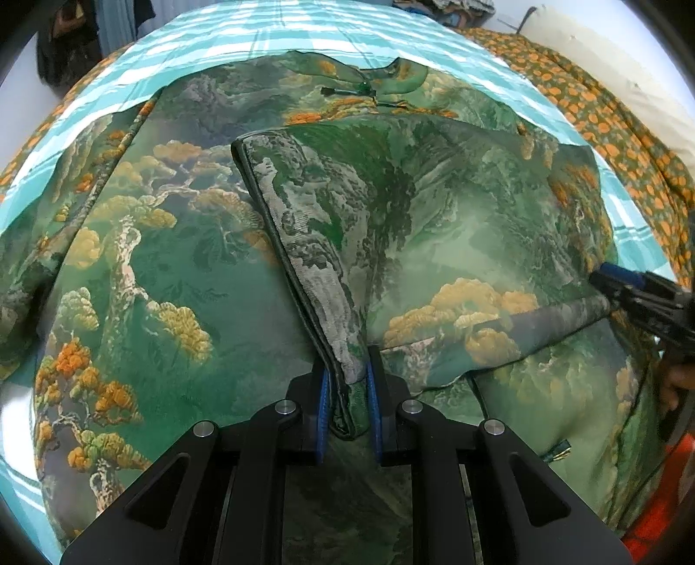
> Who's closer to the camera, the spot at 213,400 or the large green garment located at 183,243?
spot at 213,400
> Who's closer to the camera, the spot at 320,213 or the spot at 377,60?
spot at 320,213
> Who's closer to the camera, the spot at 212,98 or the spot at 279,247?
spot at 279,247
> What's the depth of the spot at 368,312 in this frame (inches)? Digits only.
4.3
